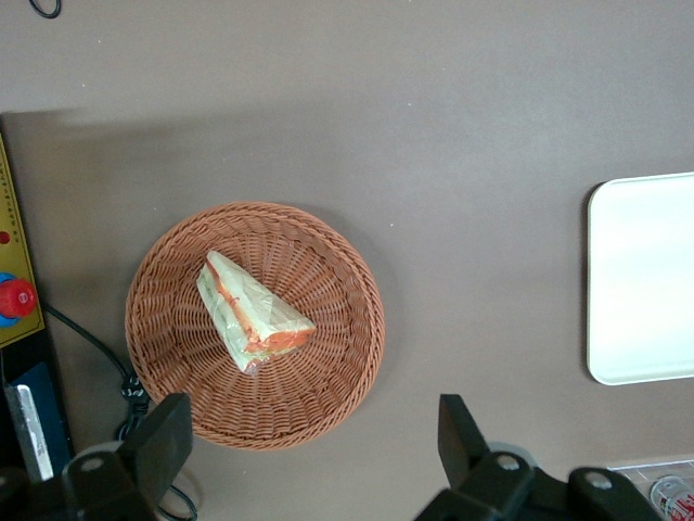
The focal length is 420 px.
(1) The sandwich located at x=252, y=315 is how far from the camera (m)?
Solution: 0.413 meters
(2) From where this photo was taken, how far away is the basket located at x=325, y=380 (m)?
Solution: 0.526 meters
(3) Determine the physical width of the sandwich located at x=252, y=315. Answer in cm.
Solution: 7.8 centimeters
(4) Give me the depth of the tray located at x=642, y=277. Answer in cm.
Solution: 52.9 centimeters
